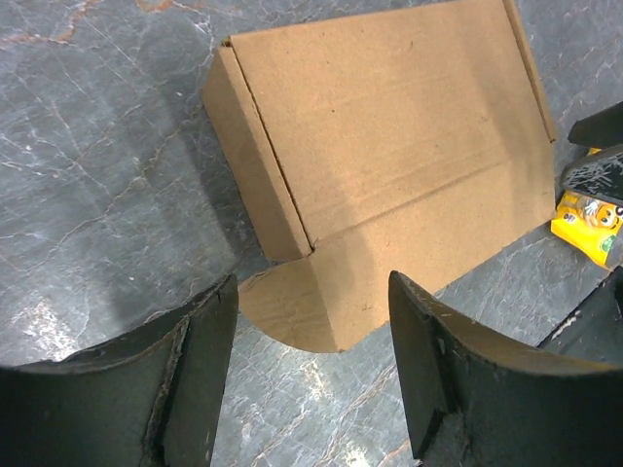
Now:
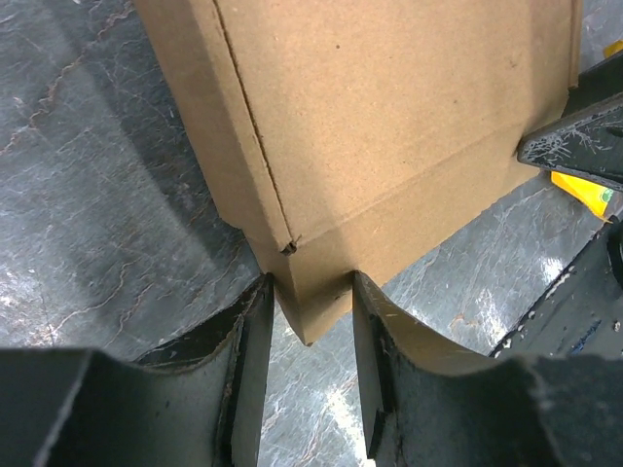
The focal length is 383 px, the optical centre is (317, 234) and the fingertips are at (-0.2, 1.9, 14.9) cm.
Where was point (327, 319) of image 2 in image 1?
[356, 329]
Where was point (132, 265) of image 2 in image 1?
[199, 279]
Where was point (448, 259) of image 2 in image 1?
[454, 294]
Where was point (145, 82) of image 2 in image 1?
[218, 146]
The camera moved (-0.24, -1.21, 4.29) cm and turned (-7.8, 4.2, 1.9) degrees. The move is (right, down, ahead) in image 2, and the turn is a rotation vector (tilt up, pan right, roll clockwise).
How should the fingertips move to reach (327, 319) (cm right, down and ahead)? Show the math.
In image 1: (356, 329)
Lens distortion: small
Corrected for the turn = (356, 329) rotated by (7.8, -4.2, -1.9) degrees = (329, 274)
Shift in y = 274 − 319 = -45 px
Pixels from centre = 274 − 234 = 40 px
Depth = (focal length × move down − pixels from centre × move ahead) / shift = (383 × (-1.21) − 40 × 4.29) / (-45) = (-463.43 − 171.6) / (-45) = -635.03 / (-45) = 14.1 cm
Right of the camera = (x − centre x) × depth / focal length = (327 − 317) × 14.1 / 383 = 0.4 cm
Down from the camera = (y − centre y) × depth / focal length = (319 − 234) × 14.1 / 383 = 3.1 cm
Offset = (right, down, depth) − fingertips = (0.4, 3.1, 14.1) − (-0.2, 1.9, 14.9) = (0.6, 1.2, -0.8) cm
Would closing now pinch that exact spot? yes
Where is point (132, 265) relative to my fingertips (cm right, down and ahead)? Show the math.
In image 1: (199, 279)
Lens distortion: small
Corrected for the turn = (199, 279) rotated by (7.8, -4.2, -1.9) degrees = (169, 232)
Shift in x = 169 − 132 = 37 px
Pixels from centre = 169 − 317 = -148 px
Depth = (focal length × move right − pixels from centre × move ahead) / shift = (383 × (-0.24) − (-148) × 4.29) / 37 = (-91.92 − (-634.92)) / 37 = 543 / 37 = 14.7 cm
Right of the camera = (x − centre x) × depth / focal length = (132 − 317) × 14.7 / 383 = -7.1 cm
Down from the camera = (y − centre y) × depth / focal length = (265 − 234) × 14.7 / 383 = 1.2 cm
Offset = (right, down, depth) − fingertips = (-7.1, 1.2, 14.7) − (-0.2, 1.9, 14.9) = (-6.9, -0.7, -0.2) cm
Would closing now pinch that exact spot? no
